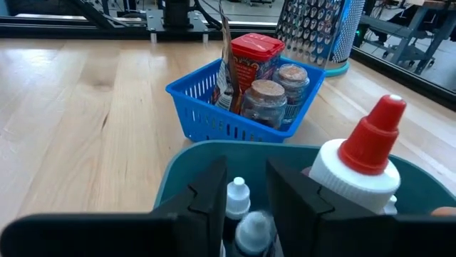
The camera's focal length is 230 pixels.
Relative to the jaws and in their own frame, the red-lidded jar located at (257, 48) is 18 millimeters to the right, 48 millimeters up and 140 millimeters forward.
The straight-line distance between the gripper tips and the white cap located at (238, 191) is 28 millimeters.
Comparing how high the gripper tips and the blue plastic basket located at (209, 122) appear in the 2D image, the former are lower.
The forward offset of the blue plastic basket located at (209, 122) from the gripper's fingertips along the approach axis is 88 millimeters.
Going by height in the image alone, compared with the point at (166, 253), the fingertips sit higher.
